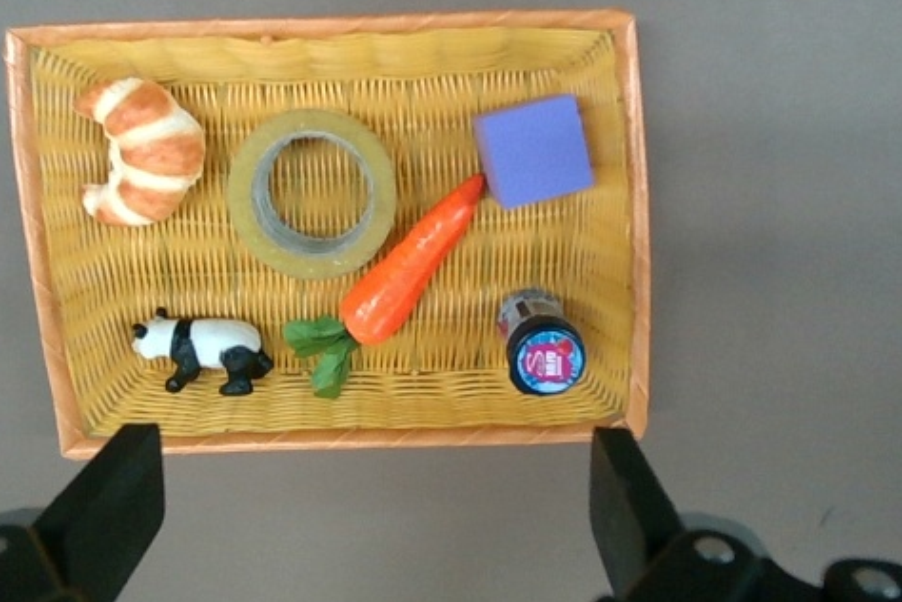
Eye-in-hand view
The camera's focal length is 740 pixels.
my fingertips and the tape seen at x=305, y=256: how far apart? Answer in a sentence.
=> The tape is located 33.2 centimetres from the end effector's fingertips.
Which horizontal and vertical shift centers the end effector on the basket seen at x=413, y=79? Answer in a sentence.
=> Relative to where the gripper currently aims, the basket lies 0.3 centimetres to the right and 11.1 centimetres up.
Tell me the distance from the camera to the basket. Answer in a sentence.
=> The picture puts the basket at a depth of 52.2 centimetres.
